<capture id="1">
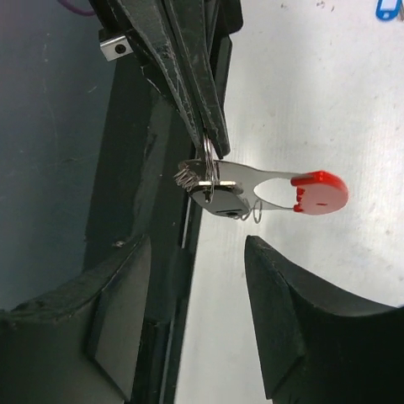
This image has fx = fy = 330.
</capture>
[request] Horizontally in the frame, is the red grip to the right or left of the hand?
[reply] right
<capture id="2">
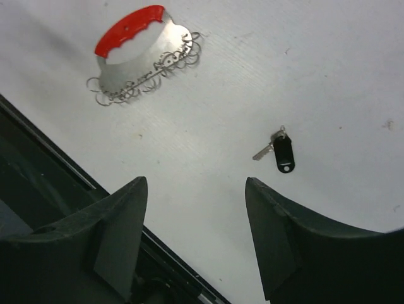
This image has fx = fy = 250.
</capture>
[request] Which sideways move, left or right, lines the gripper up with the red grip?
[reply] left
